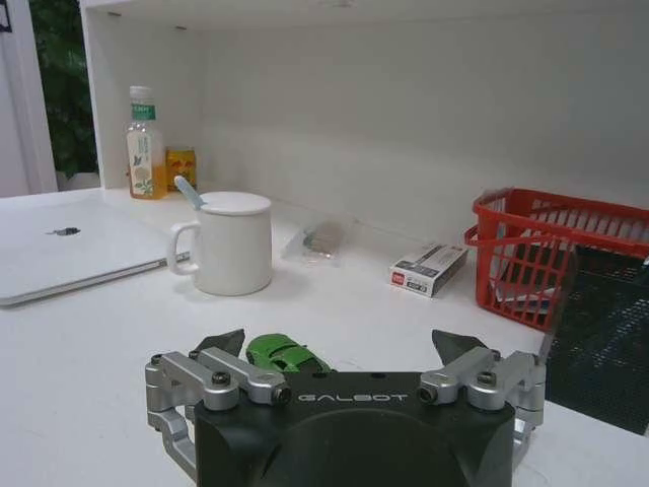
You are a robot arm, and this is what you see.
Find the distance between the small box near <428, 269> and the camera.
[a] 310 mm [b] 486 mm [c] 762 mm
b
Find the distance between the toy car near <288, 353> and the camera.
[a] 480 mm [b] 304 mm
b
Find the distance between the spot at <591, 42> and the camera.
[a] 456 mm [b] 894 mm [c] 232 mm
a
